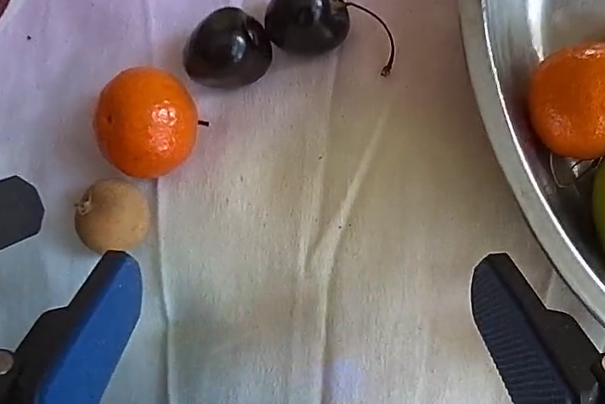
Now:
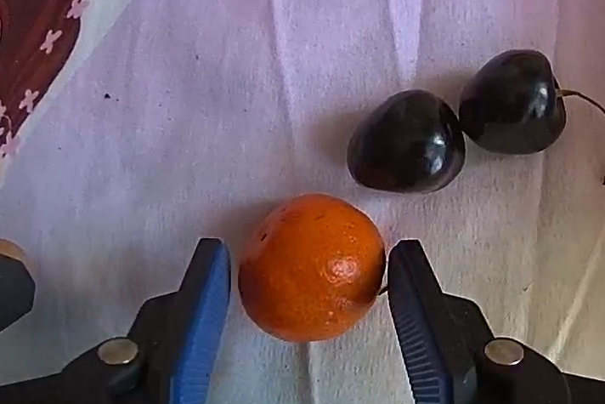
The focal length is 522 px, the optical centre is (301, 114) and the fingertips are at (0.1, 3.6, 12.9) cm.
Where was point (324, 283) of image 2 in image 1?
[147, 124]
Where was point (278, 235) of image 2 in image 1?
[113, 91]
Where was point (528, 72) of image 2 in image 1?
out of view
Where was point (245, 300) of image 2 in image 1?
[101, 155]
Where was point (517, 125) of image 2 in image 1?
[304, 29]
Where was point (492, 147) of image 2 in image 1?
[290, 50]
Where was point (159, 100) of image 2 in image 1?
[64, 38]
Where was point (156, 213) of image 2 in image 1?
[56, 118]
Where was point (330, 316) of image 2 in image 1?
[155, 152]
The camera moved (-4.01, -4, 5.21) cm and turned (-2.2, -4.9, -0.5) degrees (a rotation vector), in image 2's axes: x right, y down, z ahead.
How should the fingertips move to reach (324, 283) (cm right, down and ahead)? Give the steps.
Same point in image 1: (147, 124)
Lens distortion: small
Without the rotation = (147, 124) rotated by (2.2, 4.9, 0.5) degrees = (194, 103)
Disparity in y = 103 − 283 = -180 px
Pixels from centre = 103 − 114 = -11 px
Depth = (focal length × move down − pixels from centre × move ahead) ÷ disparity = (522 × (-4) − (-11) × 5.21) ÷ (-180) = (-2088 − (-57.31)) ÷ (-180) = -2030.69 ÷ (-180) = 11.3 cm
Right of the camera = (x − centre x) × depth ÷ focal length = (324 − 301) × 11.3 ÷ 522 = 0.5 cm
Down from the camera = (y − centre y) × depth ÷ focal length = (283 − 114) × 11.3 ÷ 522 = 3.7 cm
From the fingertips = (right, down, depth) − fingertips = (0.5, 3.7, 11.3) − (0.1, 3.6, 12.9) = (0.4, 0.1, -1.6) cm
Would closing now pinch that exact spot? yes
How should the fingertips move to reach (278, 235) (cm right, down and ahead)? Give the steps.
Same point in image 1: (113, 91)
Lens distortion: small
Without the rotation = (113, 91) rotated by (2.2, 4.9, 0.5) degrees = (162, 70)
Disparity in y = 70 − 235 = -165 px
Pixels from centre = 70 − 114 = -44 px
Depth = (focal length × move down − pixels from centre × move ahead) ÷ disparity = (522 × (-4) − (-44) × 5.21) ÷ (-165) = (-2088 − (-229.24)) ÷ (-165) = -1858.76 ÷ (-165) = 11.3 cm
Right of the camera = (x − centre x) × depth ÷ focal length = (278 − 301) × 11.3 ÷ 522 = -0.5 cm
Down from the camera = (y − centre y) × depth ÷ focal length = (235 − 114) × 11.3 ÷ 522 = 2.6 cm
From the fingertips = (right, down, depth) − fingertips = (-0.5, 2.6, 11.3) − (0.1, 3.6, 12.9) = (-0.6, -1.0, -1.6) cm
Would closing now pinch that exact spot? maybe
